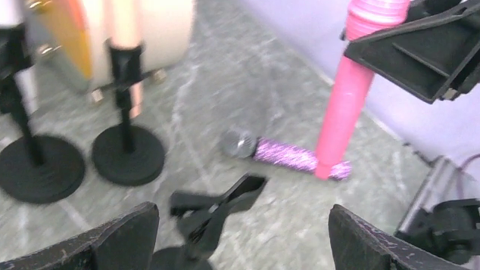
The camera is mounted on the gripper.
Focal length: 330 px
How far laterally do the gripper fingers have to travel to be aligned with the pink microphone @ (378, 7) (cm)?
Right by 9.5 cm.
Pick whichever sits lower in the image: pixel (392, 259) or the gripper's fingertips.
Pixel (392, 259).
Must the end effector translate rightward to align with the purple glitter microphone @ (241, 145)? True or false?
False.
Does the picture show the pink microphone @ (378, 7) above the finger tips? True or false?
True.
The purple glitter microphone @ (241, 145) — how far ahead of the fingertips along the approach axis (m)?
0.297 m.
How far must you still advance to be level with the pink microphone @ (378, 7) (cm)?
16.4 cm.
